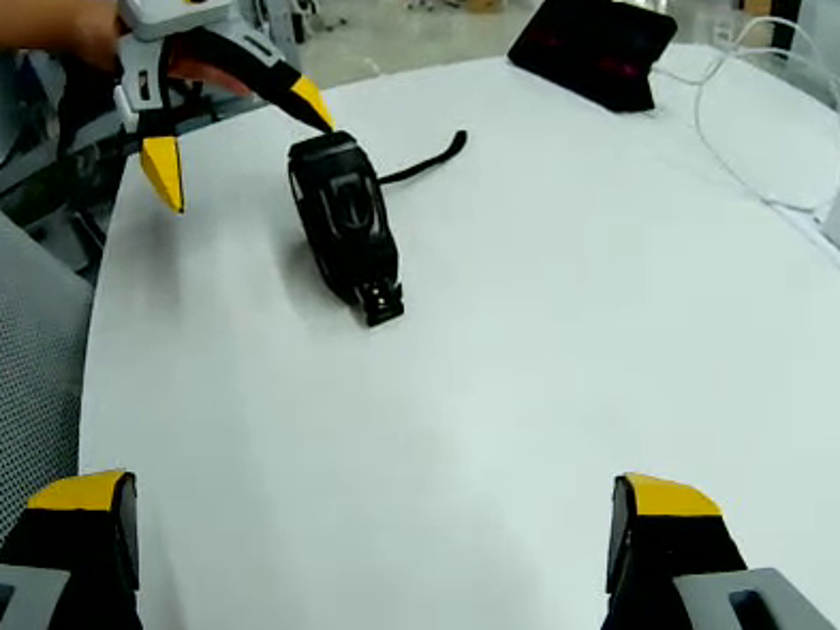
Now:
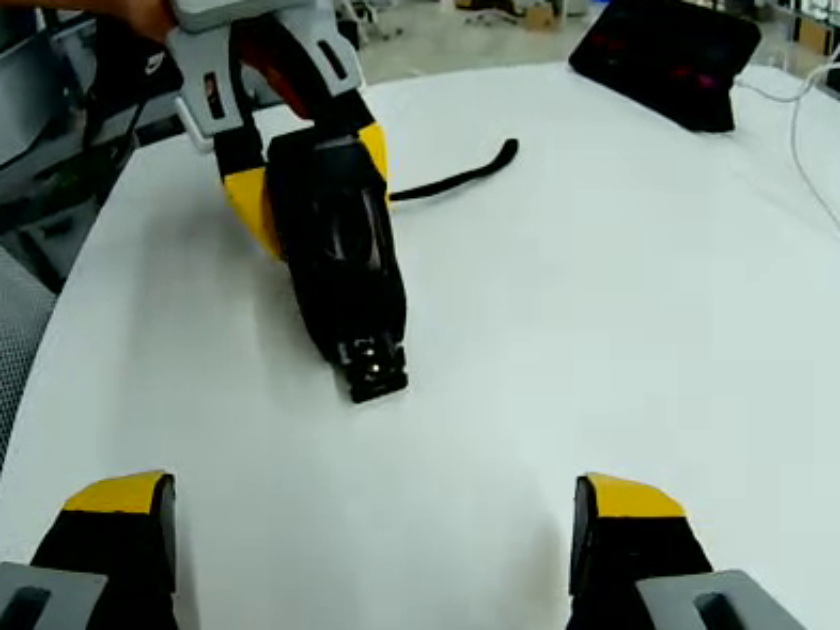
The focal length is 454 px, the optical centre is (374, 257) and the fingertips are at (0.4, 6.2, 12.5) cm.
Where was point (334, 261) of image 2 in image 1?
[351, 229]
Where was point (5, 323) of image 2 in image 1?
[54, 315]
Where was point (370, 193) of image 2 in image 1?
[370, 180]
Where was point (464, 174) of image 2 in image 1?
[424, 162]
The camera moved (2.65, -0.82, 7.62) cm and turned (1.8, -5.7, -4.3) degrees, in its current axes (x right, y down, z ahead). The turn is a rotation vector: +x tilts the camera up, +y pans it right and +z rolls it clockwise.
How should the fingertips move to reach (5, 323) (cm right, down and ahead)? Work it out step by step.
In image 1: (54, 315)
Lens distortion: too large to triangulate
Depth by eye ≈ 21.9 cm
Right of the camera ≈ -23.8 cm
Down from the camera ≈ 4.3 cm
Offset = (right, down, depth) - fingertips = (-23.8, 4.3, 21.9) - (0.4, 6.2, 12.5) = (-24.2, -1.9, 9.4) cm
Is that point where the fingertips would close? no
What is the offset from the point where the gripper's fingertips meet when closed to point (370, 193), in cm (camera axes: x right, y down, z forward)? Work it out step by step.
In image 1: (370, 180)
Lens distortion: small
Corrected for the turn = (370, 180) rotated by (-1.8, 5.7, 4.3) degrees = (420, 196)
Disparity in x = 420 - 370 = 50 px
Pixels from centre = 420 - 374 = 46 px
Depth = (focal length × move right - pixels from centre × move ahead) / disparity = (454 × 2.65 - 46 × 7.62) / 50 = (1203.1 - 350.52) / 50 = 852.58 / 50 = 17.1 cm
Right of the camera = (x - centre x) × depth / focal length = (370 - 374) × 17.1 / 454 = -0.2 cm
Down from the camera = (y - centre y) × depth / focal length = (193 - 257) × 17.1 / 454 = -2.4 cm
Offset = (right, down, depth) - fingertips = (-0.2, -2.4, 17.1) - (0.4, 6.2, 12.5) = (-0.6, -8.6, 4.6) cm
Is that point where the fingertips would close? no
